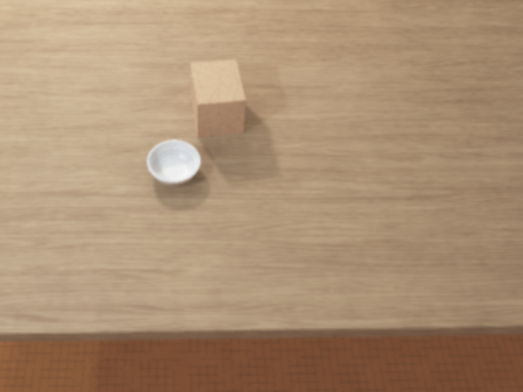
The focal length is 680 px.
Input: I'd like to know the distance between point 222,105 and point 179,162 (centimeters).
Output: 13
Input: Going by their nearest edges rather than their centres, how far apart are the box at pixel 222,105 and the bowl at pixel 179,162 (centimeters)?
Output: 4
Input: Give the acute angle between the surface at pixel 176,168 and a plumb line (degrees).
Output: 89
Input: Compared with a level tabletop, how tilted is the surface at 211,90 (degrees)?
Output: 0
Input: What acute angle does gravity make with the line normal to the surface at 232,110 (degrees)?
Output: 90
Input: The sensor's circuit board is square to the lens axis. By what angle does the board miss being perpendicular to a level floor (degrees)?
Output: 54
